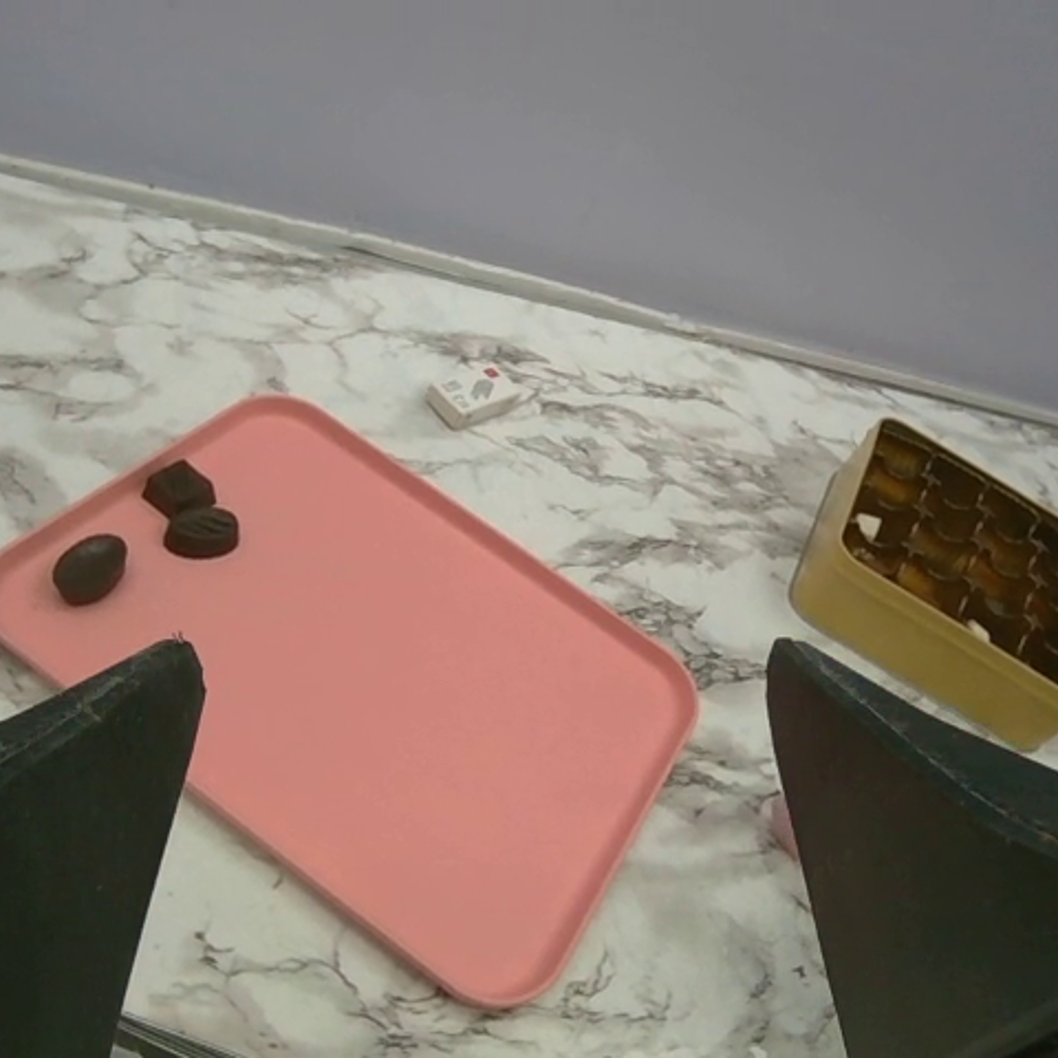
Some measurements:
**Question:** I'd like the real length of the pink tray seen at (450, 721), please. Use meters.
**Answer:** It's 0.310 meters long.

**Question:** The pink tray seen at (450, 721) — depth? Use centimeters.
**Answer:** Somewhere near 46.0 centimeters.

